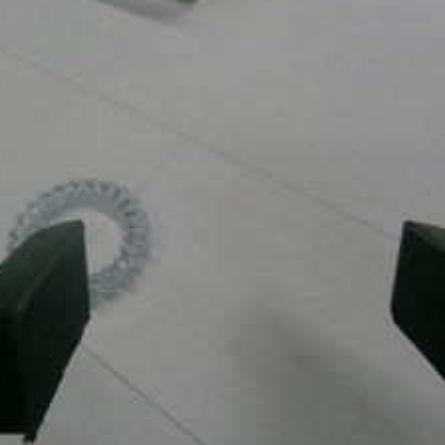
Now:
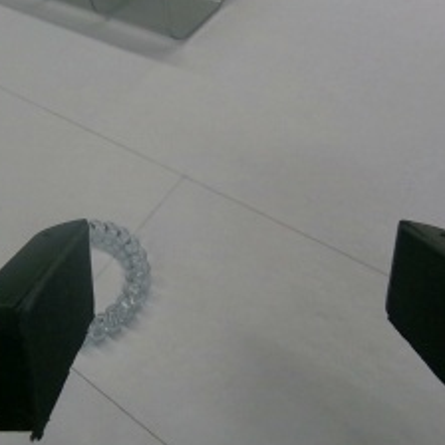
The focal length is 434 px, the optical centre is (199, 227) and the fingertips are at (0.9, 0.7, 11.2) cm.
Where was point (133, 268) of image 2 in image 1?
[132, 227]
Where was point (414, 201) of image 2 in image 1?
[431, 168]
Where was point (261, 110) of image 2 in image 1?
[270, 74]
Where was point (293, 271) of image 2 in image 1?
[301, 235]
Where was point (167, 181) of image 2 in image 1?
[171, 143]
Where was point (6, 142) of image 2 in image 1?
[4, 101]
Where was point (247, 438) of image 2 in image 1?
[250, 407]
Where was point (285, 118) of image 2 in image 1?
[294, 82]
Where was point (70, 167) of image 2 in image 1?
[70, 127]
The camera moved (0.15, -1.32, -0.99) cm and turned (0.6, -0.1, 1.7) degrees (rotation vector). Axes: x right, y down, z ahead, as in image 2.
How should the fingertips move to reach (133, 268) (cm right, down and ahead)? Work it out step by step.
In image 1: (132, 227)
Lens distortion: small
Without the rotation = (132, 227) rotated by (-0.6, 0.1, -1.7) degrees = (133, 234)
Shift in y = 234 - 268 = -34 px
Pixels from centre = 234 - 227 = 7 px
Depth = (focal length × move down - pixels from centre × move ahead) / shift = (434 × (-1.32) - 7 × (-0.99)) / (-34) = (-572.88 - (-6.93)) / (-34) = -565.95 / (-34) = 16.6 cm
Right of the camera = (x - centre x) × depth / focal length = (133 - 199) × 16.6 / 434 = -2.5 cm
Down from the camera = (y - centre y) × depth / focal length = (268 - 227) × 16.6 / 434 = 1.6 cm
Offset = (right, down, depth) - fingertips = (-2.5, 1.6, 16.6) - (0.9, 0.7, 11.2) = (-3.4, 0.9, 5.4) cm
Between the fingers? no
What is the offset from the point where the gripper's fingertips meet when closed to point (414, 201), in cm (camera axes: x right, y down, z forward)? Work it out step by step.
In image 1: (431, 168)
Lens distortion: small
Without the rotation = (431, 168) rotated by (-0.6, 0.1, -1.7) degrees = (430, 166)
Shift in y = 166 - 201 = -35 px
Pixels from centre = 166 - 227 = -61 px
Depth = (focal length × move down - pixels from centre × move ahead) / shift = (434 × (-1.32) - (-61) × (-0.99)) / (-35) = (-572.88 - 60.39) / (-35) = -633.27 / (-35) = 18.1 cm
Right of the camera = (x - centre x) × depth / focal length = (414 - 199) × 18.1 / 434 = 9.0 cm
Down from the camera = (y - centre y) × depth / focal length = (201 - 227) × 18.1 / 434 = -1.1 cm
Offset = (right, down, depth) - fingertips = (9.0, -1.1, 18.1) - (0.9, 0.7, 11.2) = (8.1, -1.8, 6.9) cm
Between the fingers? no
